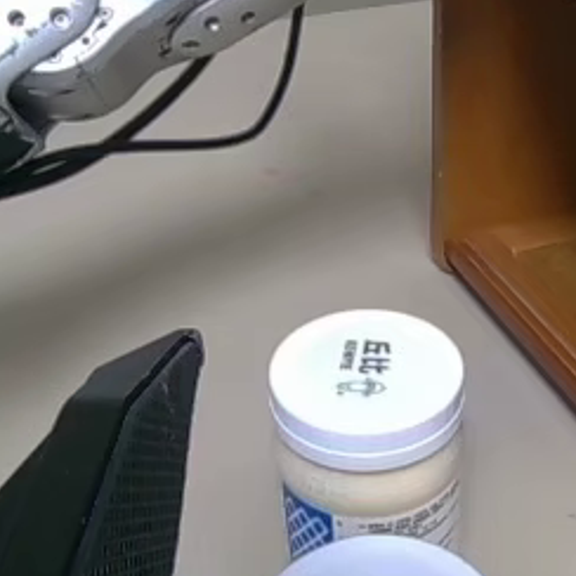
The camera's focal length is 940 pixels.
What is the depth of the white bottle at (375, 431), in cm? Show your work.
Physical span ~ 4.8 cm
Endpoints: (278, 438), (460, 425)
Span in pixels = sqrt((460 - 278)**2 + (438 - 425)**2) = 182 px
Distance from the camera = focal length * physical span / span in pixels = 940 * 4.8 / 182 = 24.8 cm
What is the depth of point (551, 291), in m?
0.402
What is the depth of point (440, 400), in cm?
24.5
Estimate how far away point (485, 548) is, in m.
0.314
